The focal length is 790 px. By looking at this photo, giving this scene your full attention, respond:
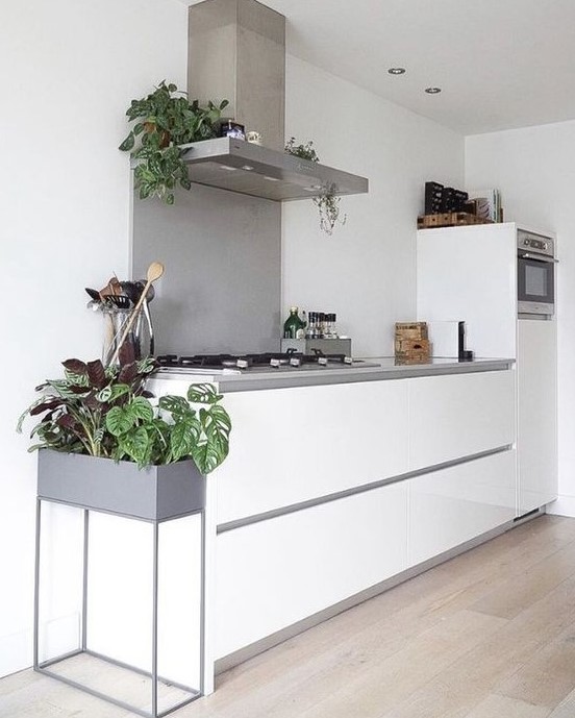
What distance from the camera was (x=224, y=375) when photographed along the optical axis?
251 centimetres

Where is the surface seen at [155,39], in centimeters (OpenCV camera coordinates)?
(-51, -123, 305)

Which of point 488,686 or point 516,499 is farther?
point 516,499

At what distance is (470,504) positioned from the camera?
401 cm

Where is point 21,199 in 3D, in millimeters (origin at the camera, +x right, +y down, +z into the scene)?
(-863, -517, 2576)

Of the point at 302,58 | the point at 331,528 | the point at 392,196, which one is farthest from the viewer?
the point at 392,196

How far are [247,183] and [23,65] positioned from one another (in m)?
1.01

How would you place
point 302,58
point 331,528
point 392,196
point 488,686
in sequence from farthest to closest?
1. point 392,196
2. point 302,58
3. point 331,528
4. point 488,686

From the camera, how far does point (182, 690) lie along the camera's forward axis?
8.11ft

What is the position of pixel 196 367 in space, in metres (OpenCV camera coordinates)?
(-0.32, 0.03, 2.76)

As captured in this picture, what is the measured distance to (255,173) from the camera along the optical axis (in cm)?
305

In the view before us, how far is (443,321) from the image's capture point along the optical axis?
15.1 feet

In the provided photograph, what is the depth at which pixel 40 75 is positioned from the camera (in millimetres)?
2637

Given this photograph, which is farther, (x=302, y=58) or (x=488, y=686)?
(x=302, y=58)

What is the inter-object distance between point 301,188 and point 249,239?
0.32 meters

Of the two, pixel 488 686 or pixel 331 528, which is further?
pixel 331 528

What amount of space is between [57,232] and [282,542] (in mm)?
1313

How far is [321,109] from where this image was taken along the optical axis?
13.1 feet

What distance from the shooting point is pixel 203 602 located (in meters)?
2.41

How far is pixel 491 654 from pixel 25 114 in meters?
2.41

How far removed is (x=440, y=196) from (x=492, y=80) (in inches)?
31.8

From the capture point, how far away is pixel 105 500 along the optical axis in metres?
2.43

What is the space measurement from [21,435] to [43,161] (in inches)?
35.9
